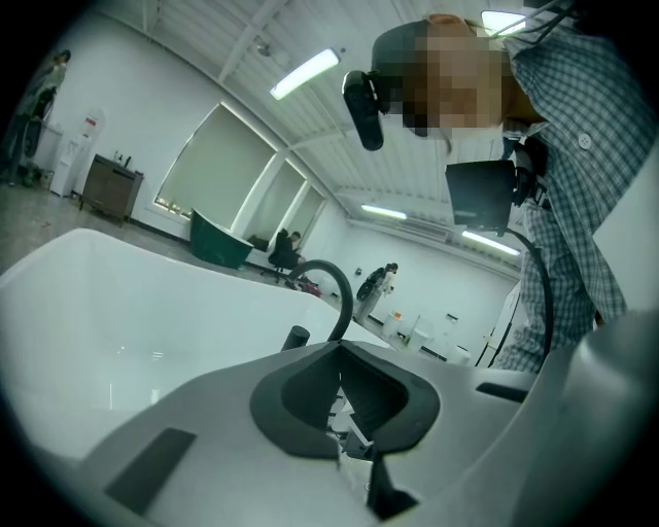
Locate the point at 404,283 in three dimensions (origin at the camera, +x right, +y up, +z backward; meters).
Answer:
(2.010, -0.592, -4.199)

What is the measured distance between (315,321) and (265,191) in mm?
3263

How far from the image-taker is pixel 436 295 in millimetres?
3695

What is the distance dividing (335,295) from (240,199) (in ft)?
13.088

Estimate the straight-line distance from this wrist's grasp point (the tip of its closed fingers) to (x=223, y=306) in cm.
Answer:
89.7

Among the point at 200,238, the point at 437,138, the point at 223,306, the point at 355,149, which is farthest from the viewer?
the point at 355,149

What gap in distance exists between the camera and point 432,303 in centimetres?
369.2

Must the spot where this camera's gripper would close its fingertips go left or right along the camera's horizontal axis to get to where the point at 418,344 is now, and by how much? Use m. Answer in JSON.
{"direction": "right", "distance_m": 2.025}

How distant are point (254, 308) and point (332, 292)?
424.7 centimetres

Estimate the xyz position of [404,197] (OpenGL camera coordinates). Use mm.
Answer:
(1619, 1521, -3245)

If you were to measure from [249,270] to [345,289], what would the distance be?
343.7cm

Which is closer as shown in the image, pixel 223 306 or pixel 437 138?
pixel 223 306

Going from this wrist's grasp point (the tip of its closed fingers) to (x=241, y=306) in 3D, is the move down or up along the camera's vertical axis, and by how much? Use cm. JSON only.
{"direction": "down", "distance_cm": 20.5}

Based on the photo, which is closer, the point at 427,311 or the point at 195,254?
the point at 195,254

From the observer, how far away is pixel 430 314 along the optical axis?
143.90 inches

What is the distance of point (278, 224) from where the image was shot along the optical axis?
3855mm

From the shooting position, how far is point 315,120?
7.311 ft

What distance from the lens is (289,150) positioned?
3.222 meters

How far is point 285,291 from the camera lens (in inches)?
43.09

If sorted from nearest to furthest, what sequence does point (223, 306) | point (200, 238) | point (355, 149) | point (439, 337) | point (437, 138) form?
1. point (223, 306)
2. point (437, 138)
3. point (200, 238)
4. point (355, 149)
5. point (439, 337)

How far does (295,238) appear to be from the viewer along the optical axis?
3.744m

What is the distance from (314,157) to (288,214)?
1583mm

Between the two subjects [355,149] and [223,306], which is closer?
[223,306]

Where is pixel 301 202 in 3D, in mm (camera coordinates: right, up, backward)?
(-877, 1636, -3966)

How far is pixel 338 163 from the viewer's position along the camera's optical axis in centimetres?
325.5

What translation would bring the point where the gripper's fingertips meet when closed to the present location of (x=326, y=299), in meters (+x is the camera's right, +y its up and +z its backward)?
(-0.209, -1.003, -4.345)

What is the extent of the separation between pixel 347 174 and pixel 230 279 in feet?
12.258
